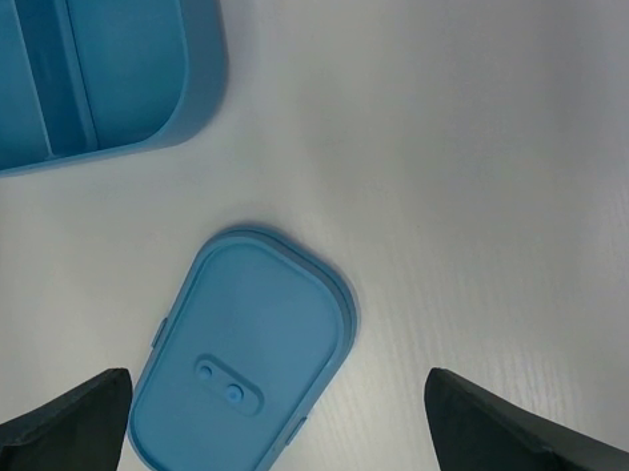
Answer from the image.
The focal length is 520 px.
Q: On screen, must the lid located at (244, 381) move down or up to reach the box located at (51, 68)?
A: Up.
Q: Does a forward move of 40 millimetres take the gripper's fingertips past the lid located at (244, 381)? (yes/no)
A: No.
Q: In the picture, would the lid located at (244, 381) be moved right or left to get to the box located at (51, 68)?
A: Left.
